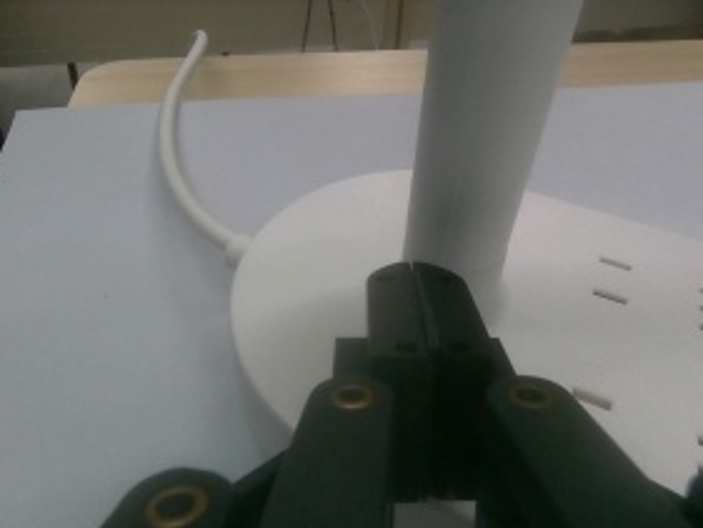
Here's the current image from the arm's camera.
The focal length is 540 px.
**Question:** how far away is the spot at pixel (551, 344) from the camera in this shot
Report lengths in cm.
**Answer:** 11.8 cm

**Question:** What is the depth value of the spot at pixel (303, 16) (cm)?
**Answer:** 122.4 cm

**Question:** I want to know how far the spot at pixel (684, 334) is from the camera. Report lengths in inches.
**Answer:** 4.8 in

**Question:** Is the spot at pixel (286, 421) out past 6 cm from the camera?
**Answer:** yes

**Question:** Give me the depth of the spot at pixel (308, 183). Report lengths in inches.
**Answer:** 8.3 in

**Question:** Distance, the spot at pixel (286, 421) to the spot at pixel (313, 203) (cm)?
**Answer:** 7.6 cm

